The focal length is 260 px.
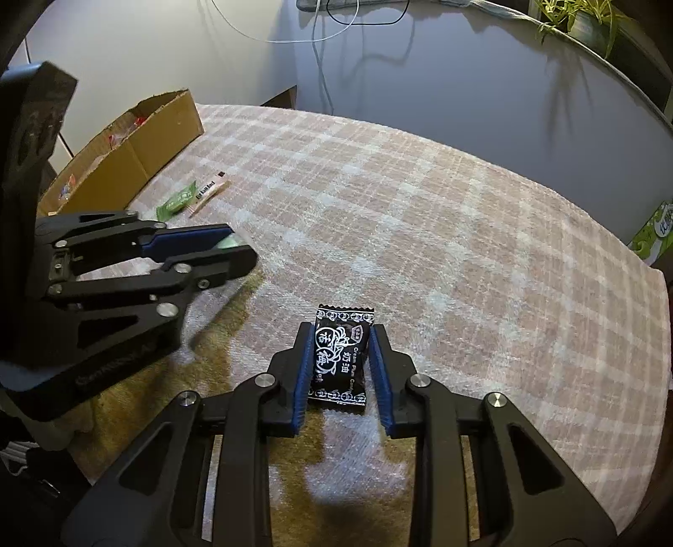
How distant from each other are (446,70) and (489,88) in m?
0.106

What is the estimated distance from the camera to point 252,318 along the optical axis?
0.137m

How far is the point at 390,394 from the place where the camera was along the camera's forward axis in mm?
73

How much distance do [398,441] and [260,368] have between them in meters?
0.078

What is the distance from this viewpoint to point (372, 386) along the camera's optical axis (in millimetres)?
115

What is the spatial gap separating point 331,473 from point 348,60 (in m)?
0.763

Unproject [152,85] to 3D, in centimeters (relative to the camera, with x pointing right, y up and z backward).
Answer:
(-34.4, 33.3, -29.5)

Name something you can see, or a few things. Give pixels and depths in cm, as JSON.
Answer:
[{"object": "checked tablecloth", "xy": [420, 219], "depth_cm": 16.8}, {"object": "cardboard box", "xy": [139, 142], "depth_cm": 18.2}, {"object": "black plum candy packet", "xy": [342, 358], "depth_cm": 11.2}]

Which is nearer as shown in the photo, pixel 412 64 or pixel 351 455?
pixel 351 455

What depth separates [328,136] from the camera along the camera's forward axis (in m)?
0.227

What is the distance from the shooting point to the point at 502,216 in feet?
0.549

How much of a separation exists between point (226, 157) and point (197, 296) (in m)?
0.148

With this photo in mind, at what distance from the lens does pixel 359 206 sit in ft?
0.577

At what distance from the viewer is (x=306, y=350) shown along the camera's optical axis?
0.314 feet

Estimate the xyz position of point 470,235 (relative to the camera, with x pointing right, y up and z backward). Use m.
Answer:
(0.090, 0.021, -0.159)

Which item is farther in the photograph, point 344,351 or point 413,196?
point 413,196

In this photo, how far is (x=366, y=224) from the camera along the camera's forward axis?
0.168m

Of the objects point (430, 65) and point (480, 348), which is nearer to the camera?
point (480, 348)
